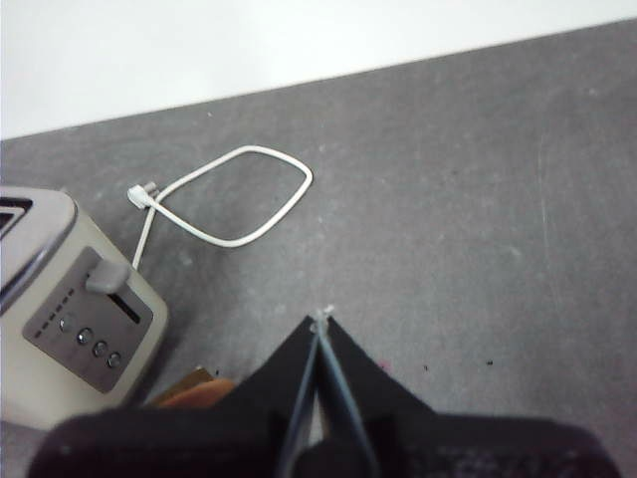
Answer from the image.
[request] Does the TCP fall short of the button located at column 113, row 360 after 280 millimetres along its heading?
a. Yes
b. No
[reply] b
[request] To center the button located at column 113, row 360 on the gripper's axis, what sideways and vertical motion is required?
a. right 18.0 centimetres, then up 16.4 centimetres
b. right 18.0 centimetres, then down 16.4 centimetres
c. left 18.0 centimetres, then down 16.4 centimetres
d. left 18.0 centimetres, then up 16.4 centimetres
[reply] c
